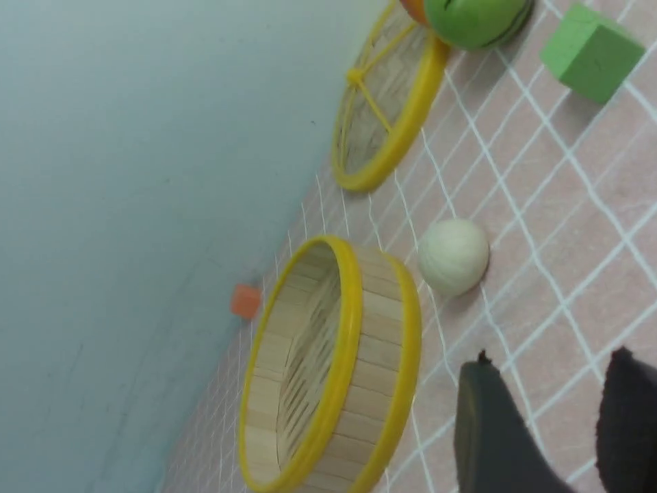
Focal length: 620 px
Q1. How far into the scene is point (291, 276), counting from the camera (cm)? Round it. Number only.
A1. 61

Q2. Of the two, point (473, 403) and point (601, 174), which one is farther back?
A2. point (601, 174)

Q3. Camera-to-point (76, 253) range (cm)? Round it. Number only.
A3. 91

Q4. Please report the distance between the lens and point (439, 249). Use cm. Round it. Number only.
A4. 41

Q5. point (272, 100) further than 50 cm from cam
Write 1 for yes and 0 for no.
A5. 1

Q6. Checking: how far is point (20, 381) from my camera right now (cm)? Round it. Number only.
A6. 105

